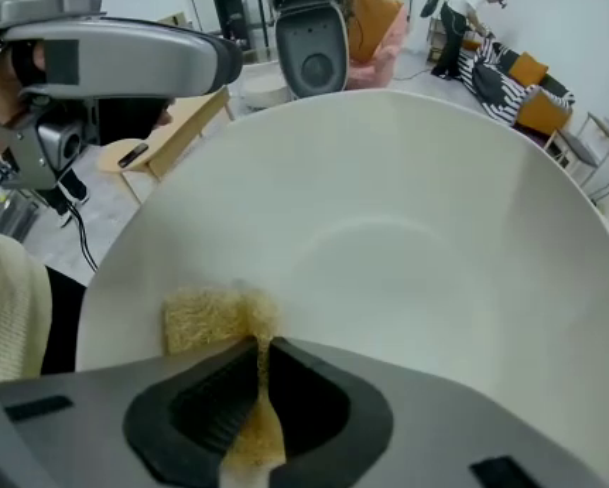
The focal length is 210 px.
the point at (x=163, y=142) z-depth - 83.6 centimetres
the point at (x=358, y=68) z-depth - 114.1 centimetres
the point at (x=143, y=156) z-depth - 79.3 centimetres
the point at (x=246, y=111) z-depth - 173.7 centimetres
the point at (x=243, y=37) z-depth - 229.9 centimetres
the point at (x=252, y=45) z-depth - 247.3 centimetres
